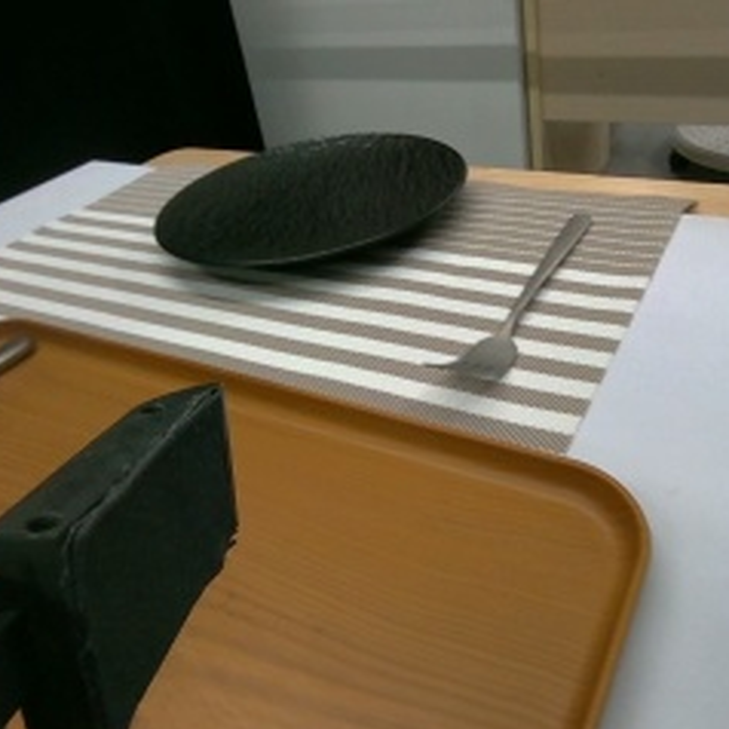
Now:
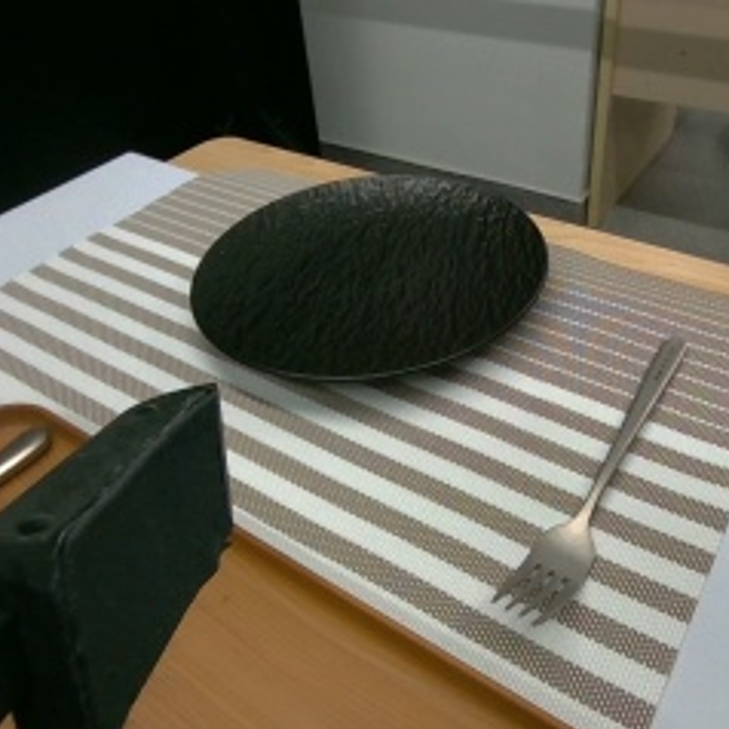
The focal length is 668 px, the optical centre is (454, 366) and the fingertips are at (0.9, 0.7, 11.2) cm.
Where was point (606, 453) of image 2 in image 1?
[521, 292]
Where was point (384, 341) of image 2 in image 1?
[328, 243]
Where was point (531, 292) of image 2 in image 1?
[452, 189]
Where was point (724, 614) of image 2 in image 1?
[629, 378]
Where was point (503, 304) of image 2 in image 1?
[429, 202]
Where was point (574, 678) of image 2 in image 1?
[503, 429]
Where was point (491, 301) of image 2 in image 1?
[419, 204]
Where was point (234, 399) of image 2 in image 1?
[200, 302]
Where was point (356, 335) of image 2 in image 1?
[304, 244]
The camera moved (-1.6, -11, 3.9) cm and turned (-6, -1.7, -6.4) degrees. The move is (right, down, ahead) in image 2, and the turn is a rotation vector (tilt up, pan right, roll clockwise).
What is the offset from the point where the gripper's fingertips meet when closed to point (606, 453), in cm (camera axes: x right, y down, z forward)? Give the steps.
Match in image 1: (521, 292)
Lens distortion: small
Without the rotation = (521, 292) rotated by (6, 1.7, 6.4) degrees = (554, 229)
Shift in y = 229 − 453 = -224 px
Pixels from centre = 229 − 366 = -137 px
Depth = (focal length × move down − pixels from centre × move ahead) ÷ shift = (668 × (-11) − (-137) × 3.9) ÷ (-224) = (-7348 − (-534.3)) ÷ (-224) = -6813.7 ÷ (-224) = 30.4 cm
Right of the camera = (x − centre x) × depth ÷ focal length = (606 − 454) × 30.4 ÷ 668 = 6.9 cm
Down from the camera = (y − centre y) × depth ÷ focal length = (453 − 366) × 30.4 ÷ 668 = 4.0 cm
From the fingertips = (right, down, depth) − fingertips = (6.9, 4.0, 30.4) − (0.9, 0.7, 11.2) = (6.0, 3.3, 19.2) cm
Between the fingers? no
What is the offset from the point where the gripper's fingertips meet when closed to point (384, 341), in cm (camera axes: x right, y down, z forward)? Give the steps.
Match in image 1: (328, 243)
Lens distortion: small
Without the rotation = (328, 243) rotated by (6, 1.7, 6.4) degrees = (364, 157)
Shift in y = 157 − 341 = -184 px
Pixels from centre = 157 − 366 = -209 px
Depth = (focal length × move down − pixels from centre × move ahead) ÷ shift = (668 × (-11) − (-209) × 3.9) ÷ (-184) = (-7348 − (-815.1)) ÷ (-184) = -6532.9 ÷ (-184) = 35.5 cm
Right of the camera = (x − centre x) × depth ÷ focal length = (384 − 454) × 35.5 ÷ 668 = -3.7 cm
Down from the camera = (y − centre y) × depth ÷ focal length = (341 − 366) × 35.5 ÷ 668 = -1.3 cm
From the fingertips = (right, down, depth) − fingertips = (-3.7, -1.3, 35.5) − (0.9, 0.7, 11.2) = (-4.6, -2.0, 24.3) cm
Between the fingers? no
